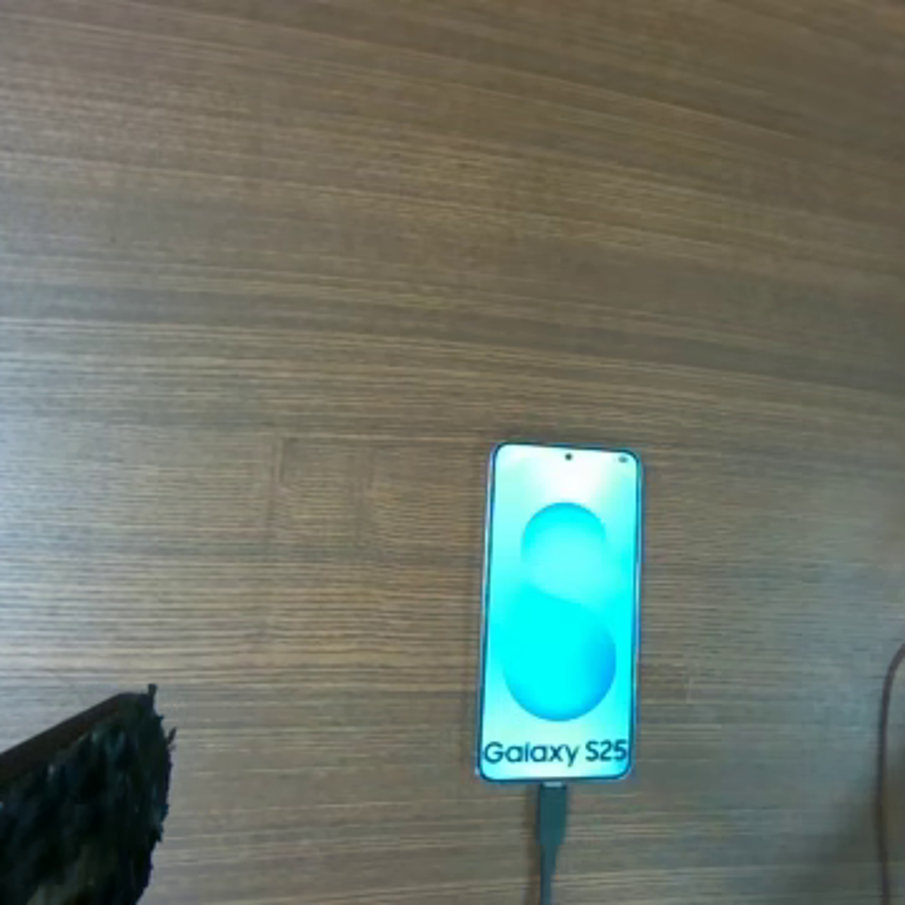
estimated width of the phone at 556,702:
6.9 cm
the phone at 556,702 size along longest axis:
14.4 cm
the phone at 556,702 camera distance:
35.5 cm
